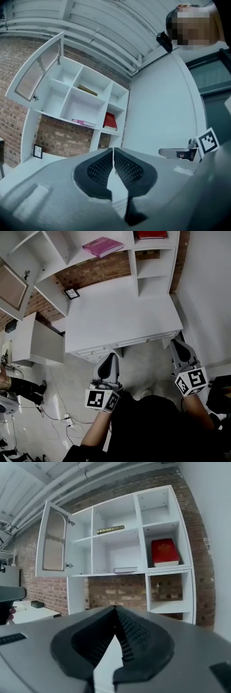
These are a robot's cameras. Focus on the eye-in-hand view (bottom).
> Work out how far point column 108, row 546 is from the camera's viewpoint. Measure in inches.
39.1
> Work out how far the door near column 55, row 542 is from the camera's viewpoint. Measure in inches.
29.7
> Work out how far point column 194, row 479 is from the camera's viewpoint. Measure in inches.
20.9
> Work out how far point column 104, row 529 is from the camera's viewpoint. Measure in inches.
29.1
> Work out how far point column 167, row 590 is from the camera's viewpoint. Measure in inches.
34.2
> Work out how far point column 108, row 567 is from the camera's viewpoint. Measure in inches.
39.6
